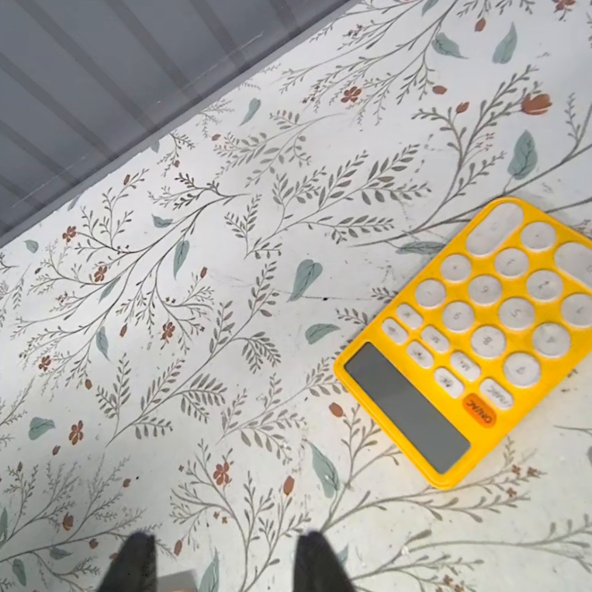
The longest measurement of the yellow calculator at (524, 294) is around 5.5 inches.
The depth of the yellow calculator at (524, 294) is 10.6 inches.
